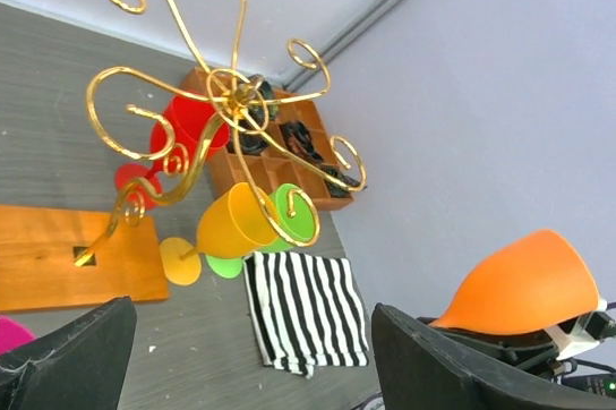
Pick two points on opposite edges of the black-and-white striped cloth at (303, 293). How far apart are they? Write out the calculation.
True size ≈ 20.2 cm
Opposite edges: (296, 253), (317, 365)
Size in the image = √((317 − 296)² + (365 − 253)²) = 114 px
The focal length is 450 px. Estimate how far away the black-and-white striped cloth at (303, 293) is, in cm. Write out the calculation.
Distance = focal length × true size / size in the image = 450 × 20.2 / 114 = 79.7 cm
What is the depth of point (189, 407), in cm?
57.0
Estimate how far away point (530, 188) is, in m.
0.768
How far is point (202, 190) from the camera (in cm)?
73.3
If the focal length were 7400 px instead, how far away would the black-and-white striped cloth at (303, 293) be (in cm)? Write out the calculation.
Distance = focal length × true size / size in the image = 7400 × 20.2 / 114 = 1311.2 cm
